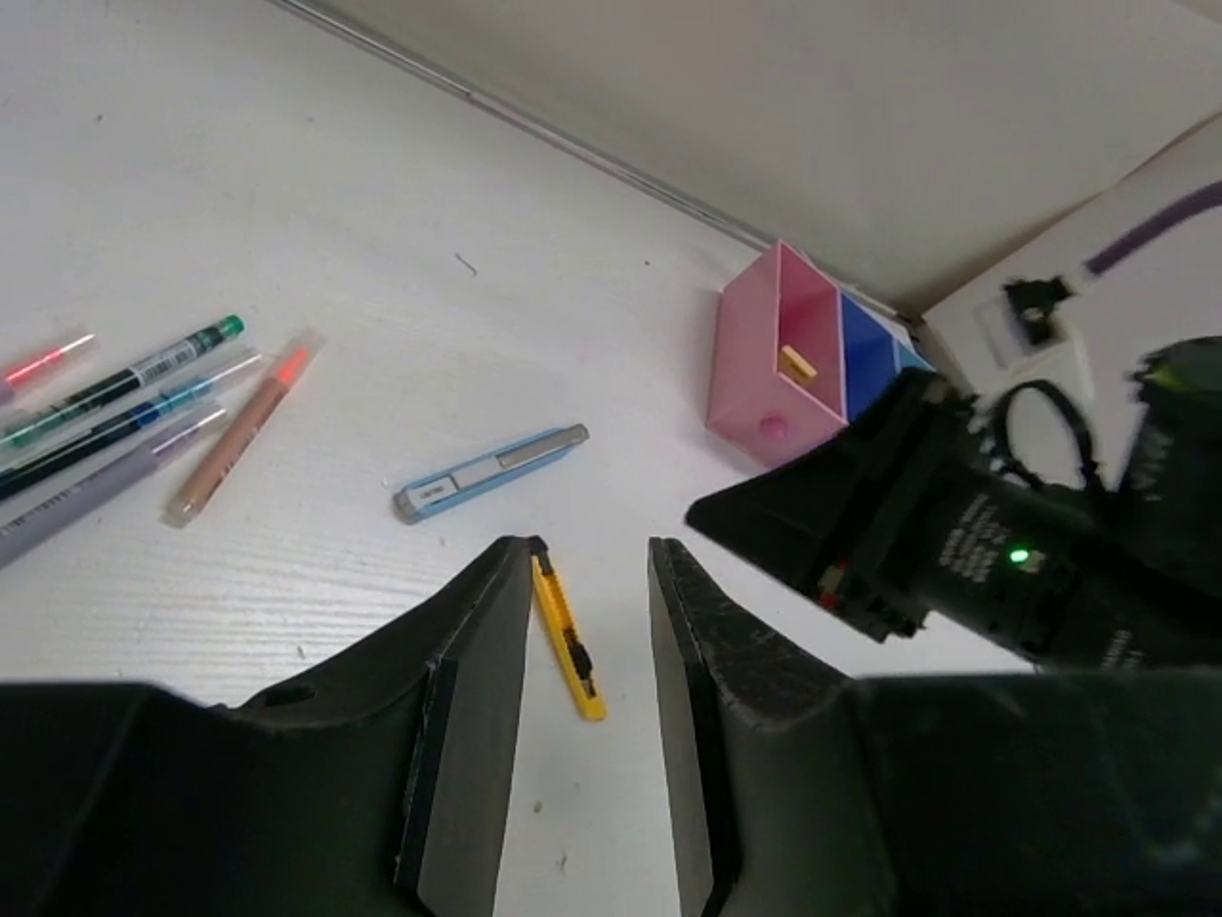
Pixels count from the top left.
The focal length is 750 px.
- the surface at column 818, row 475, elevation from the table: 17.0 centimetres
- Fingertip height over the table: 21.4 centimetres
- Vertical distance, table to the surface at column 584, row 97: 2.3 centimetres
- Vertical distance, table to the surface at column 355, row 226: 0.0 centimetres
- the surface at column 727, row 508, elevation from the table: 12.3 centimetres
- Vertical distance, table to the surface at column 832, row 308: 6.9 centimetres
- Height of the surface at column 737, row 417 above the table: 2.5 centimetres
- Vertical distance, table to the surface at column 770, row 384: 6.5 centimetres
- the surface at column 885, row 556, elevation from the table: 18.7 centimetres
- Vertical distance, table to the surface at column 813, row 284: 6.4 centimetres
